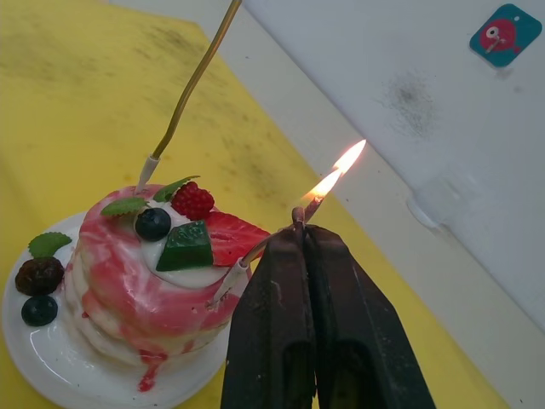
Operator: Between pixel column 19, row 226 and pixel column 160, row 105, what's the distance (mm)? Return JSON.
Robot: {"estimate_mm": 191}
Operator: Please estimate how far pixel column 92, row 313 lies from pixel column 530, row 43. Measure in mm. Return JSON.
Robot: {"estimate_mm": 631}
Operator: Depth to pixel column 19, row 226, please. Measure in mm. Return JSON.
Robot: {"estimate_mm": 191}
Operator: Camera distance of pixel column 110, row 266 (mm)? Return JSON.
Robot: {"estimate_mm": 136}
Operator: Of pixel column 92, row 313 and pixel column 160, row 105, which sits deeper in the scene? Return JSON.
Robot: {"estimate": "pixel column 160, row 105"}
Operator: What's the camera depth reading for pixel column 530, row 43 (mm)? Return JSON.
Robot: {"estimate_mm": 481}
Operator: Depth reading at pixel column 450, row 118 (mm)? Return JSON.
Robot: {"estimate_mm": 567}
